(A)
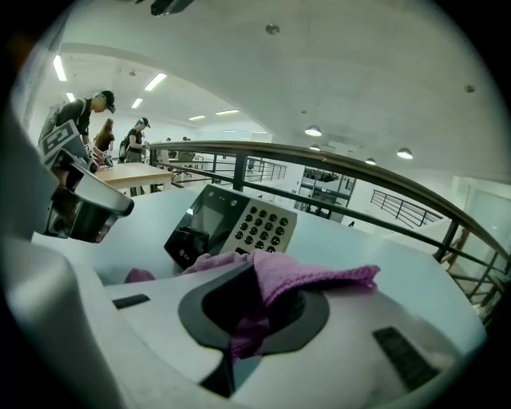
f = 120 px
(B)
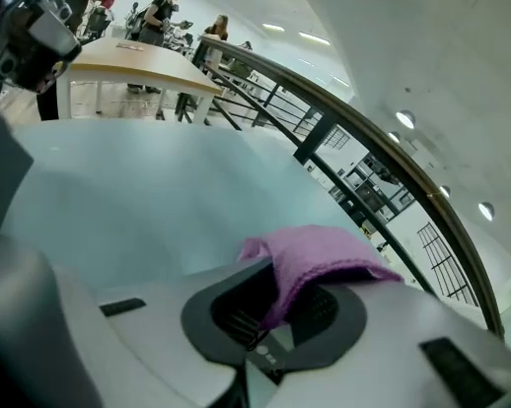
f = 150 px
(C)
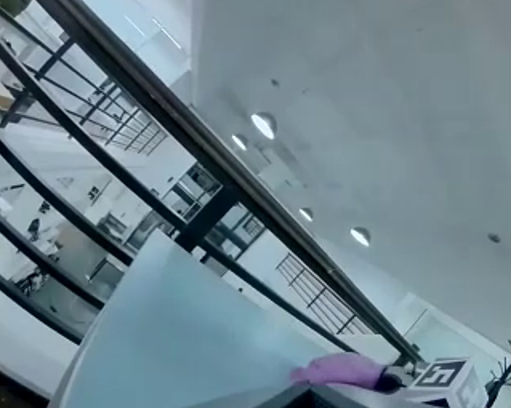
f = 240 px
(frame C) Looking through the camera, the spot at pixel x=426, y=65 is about 223 centimeters away.
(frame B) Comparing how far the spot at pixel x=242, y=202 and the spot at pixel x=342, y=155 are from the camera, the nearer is the spot at pixel x=242, y=202.
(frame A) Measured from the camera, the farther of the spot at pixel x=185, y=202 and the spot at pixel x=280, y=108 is the spot at pixel x=280, y=108.
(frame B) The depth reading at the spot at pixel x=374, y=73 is 198 centimeters.
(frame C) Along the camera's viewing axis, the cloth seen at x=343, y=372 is 31 centimeters out.
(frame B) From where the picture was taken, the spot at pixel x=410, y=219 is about 423 centimeters away.
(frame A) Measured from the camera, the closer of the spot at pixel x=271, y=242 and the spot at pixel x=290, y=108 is the spot at pixel x=271, y=242.
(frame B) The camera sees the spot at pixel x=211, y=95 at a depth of 68 centimeters.
